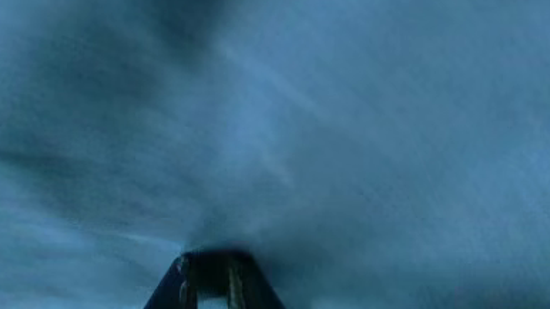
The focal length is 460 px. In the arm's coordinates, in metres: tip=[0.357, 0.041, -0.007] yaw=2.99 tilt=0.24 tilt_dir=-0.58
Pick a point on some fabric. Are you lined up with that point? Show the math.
Fabric: at (314, 59)
Going straight down, the gripper lands at: (221, 277)
Offset right in the image ~ 0.016 m
Offset up in the image ~ 0.049 m
Image right, in the arm's axes = (cos(yaw), sin(yaw)) = (cos(2.99), sin(2.99)) = (-0.989, 0.151)
Image up, in the arm's axes = (-sin(yaw), cos(yaw)) = (-0.151, -0.989)
Move = offset right * image right + offset up * image up = 0.016 * (-0.989, 0.151) + 0.049 * (-0.151, -0.989) = (-0.023, -0.046) m
Target = tip + move = (0.357, 0.041) + (-0.023, -0.046) = (0.334, -0.005) m
Distance to move = sqrt((-0.023)**2 + (-0.046)**2) = 0.051 m
Lined up (within 0.02 m)? 0.051 >= 0.02, so no
